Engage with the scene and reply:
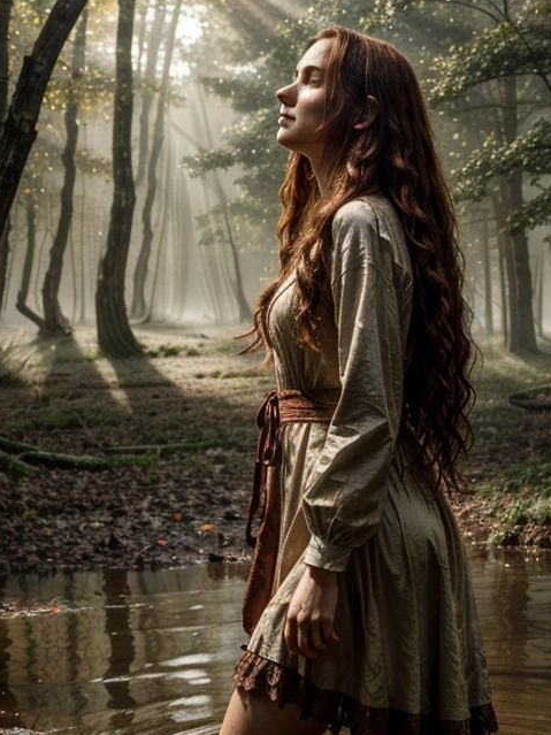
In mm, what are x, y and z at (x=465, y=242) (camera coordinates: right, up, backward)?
(7284, 4811, -39743)

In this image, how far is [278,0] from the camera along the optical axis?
34481 millimetres

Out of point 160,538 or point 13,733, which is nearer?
point 13,733

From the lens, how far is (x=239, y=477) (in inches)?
450

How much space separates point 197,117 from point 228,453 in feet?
162

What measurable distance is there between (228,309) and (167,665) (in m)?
58.2

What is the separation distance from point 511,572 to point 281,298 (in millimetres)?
4965

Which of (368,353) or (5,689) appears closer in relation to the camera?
(368,353)

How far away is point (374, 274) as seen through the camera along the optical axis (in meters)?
2.71

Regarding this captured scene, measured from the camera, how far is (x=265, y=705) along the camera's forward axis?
291 centimetres

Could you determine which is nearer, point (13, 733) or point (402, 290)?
point (402, 290)

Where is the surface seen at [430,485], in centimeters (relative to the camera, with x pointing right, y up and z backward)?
(45, -35, -306)

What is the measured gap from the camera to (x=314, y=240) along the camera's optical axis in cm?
288

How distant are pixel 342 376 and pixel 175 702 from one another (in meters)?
2.28

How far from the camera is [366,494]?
263 centimetres

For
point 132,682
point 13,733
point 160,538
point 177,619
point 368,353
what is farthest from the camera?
point 160,538

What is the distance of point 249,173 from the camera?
37991 millimetres

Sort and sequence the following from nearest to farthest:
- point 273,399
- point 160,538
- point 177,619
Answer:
1. point 273,399
2. point 177,619
3. point 160,538

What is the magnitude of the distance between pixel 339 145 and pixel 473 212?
36.8 metres

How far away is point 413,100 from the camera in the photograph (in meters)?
3.06

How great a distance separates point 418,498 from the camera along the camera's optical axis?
9.74 feet

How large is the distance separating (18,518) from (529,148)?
10337 mm

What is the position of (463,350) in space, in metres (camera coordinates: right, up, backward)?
(0.55, 0.05, -3.03)
